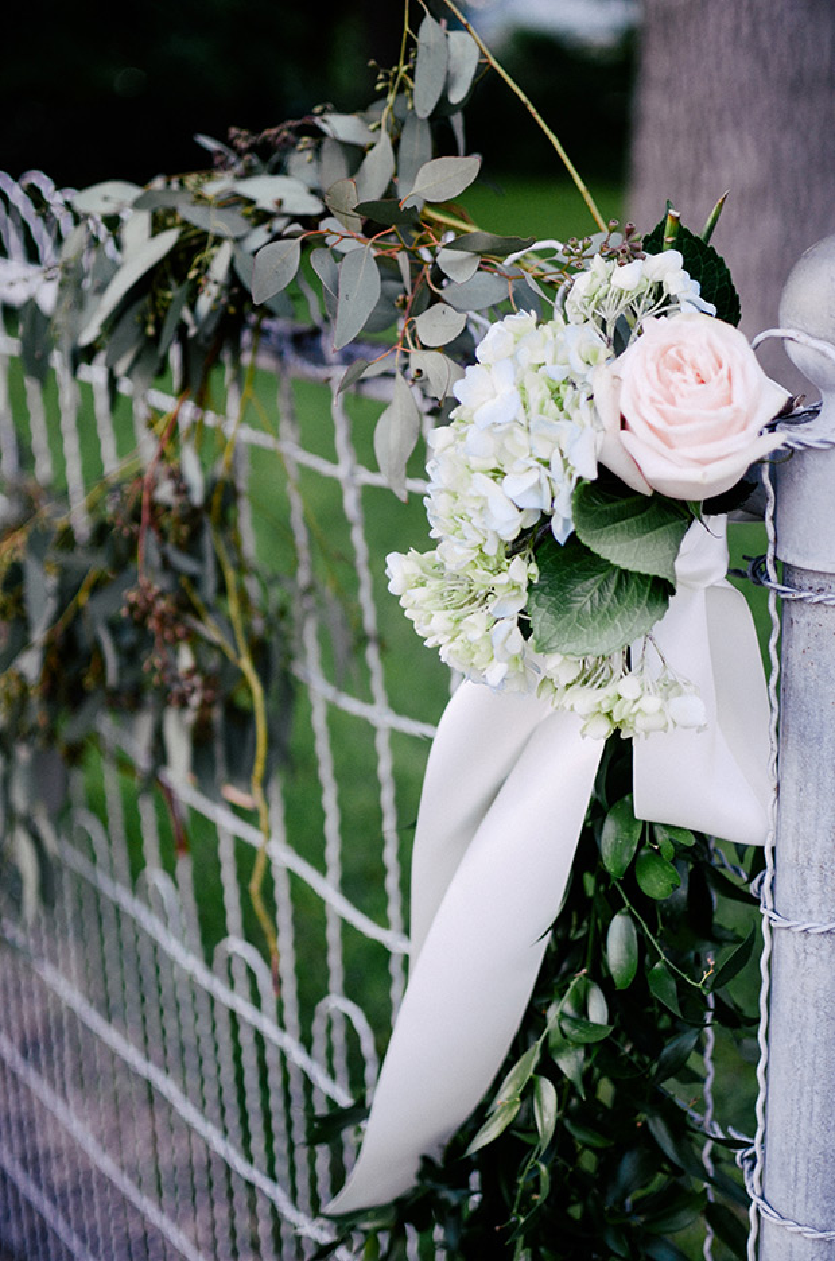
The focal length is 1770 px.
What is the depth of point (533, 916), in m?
0.872
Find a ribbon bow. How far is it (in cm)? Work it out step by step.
Location: (531, 857)
Edges: (331, 1213), (725, 518)
Apparent span = sqrt((725 - 331)^2 + (1213 - 518)^2) = 799 px
Real span ≈ 39.6 cm
Distance = focal length * real span / apparent span = 1770 * 39.6 / 799 = 87.7 cm
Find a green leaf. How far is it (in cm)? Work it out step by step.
Location: (590, 601)
Edges: (529, 593), (664, 612)
Apparent span = sqrt((664 - 529)^2 + (612 - 593)^2) = 136 px
Real span ≈ 5.9 cm
Distance = focal length * real span / apparent span = 1770 * 5.9 / 136 = 76.8 cm
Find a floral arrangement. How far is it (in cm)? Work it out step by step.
Location: (586, 487)
Edges: (517, 689), (675, 220)
Apparent span = sqrt((675 - 517)^2 + (689 - 220)^2) = 495 px
Real span ≈ 21.0 cm
Distance = focal length * real span / apparent span = 1770 * 21.0 / 495 = 75.1 cm
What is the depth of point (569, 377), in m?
0.742
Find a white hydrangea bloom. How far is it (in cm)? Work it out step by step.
Location: (532, 496)
Edges: (516, 690), (593, 257)
Apparent span = sqrt((593 - 516)^2 + (690 - 257)^2) = 440 px
Real span ≈ 18.8 cm
Distance = focal length * real span / apparent span = 1770 * 18.8 / 440 = 75.6 cm
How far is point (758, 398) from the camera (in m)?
0.715
